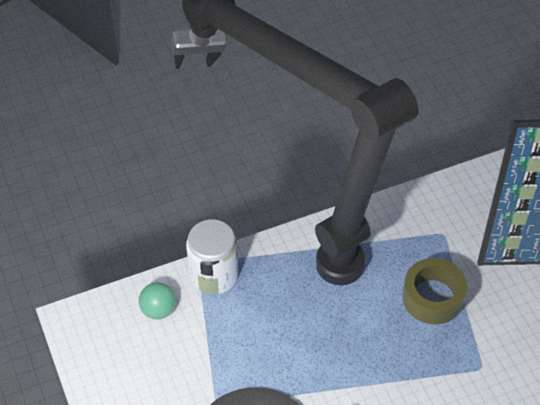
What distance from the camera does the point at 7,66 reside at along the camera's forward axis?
3.455 meters

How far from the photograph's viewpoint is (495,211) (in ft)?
6.277

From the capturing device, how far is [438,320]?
6.842 ft

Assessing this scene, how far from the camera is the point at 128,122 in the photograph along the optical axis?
332.4 cm

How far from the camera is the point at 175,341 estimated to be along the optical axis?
6.832 feet

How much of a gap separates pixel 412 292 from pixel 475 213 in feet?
0.842

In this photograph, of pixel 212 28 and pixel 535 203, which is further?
pixel 212 28

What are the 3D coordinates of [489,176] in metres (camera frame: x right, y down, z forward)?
(0.428, -0.050, 2.297)

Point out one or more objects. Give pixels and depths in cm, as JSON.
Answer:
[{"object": "ball", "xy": [157, 300], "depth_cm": 206.0}]

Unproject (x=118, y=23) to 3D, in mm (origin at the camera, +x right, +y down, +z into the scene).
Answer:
(-457, -541, 3558)

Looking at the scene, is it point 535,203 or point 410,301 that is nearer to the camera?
point 535,203

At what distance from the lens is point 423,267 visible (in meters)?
2.112

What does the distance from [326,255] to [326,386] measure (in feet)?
0.814

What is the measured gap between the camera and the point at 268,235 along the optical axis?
2216 mm

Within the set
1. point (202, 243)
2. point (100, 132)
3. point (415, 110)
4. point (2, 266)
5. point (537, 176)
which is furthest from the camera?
point (100, 132)

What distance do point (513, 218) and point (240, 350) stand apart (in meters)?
0.525

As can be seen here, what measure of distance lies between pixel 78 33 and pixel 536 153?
6.609 ft

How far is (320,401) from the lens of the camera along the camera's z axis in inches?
79.20
